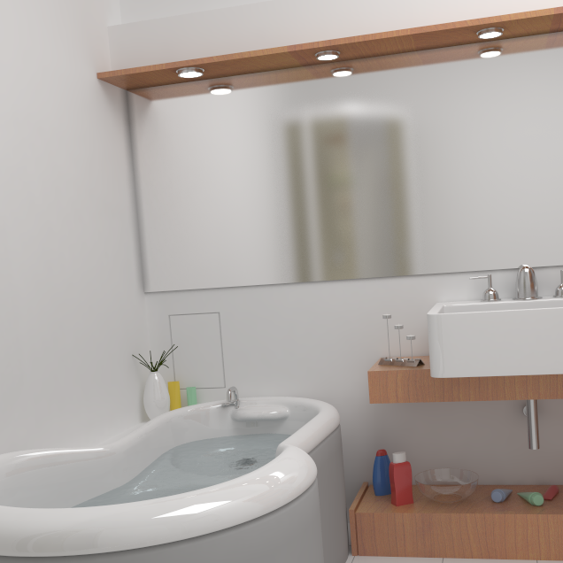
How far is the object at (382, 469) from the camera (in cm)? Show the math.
Edges: (380, 449), (381, 495)
Physical span ≈ 18.7 cm
Apparent span = √((381 - 380)² + (495 - 449)²) = 46 px
Focal length ≈ 790 px
Distance from the camera = focal length × physical span / apparent span = 790 × 18.7 / 46 = 321.2 cm
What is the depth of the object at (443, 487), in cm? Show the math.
Edges: (415, 480), (478, 480)
Physical span ≈ 24.3 cm
Apparent span = 478 - 415 = 63 px
Distance from the camera = focal length × physical span / apparent span = 790 × 24.3 / 63 = 304.7 cm
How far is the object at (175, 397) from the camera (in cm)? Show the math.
Edges: (172, 381), (175, 409)
Physical span ≈ 12.5 cm
Apparent span = √((175 - 172)² + (409 - 381)²) = 28 px
Distance from the camera = focal length × physical span / apparent span = 790 × 12.5 / 28 = 352.7 cm
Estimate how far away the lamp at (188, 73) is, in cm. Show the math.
Edges: (176, 72), (203, 72)
Physical span ≈ 11.2 cm
Apparent span = 203 - 176 = 27 px
Distance from the camera = focal length × physical span / apparent span = 790 × 11.2 / 27 = 327.7 cm
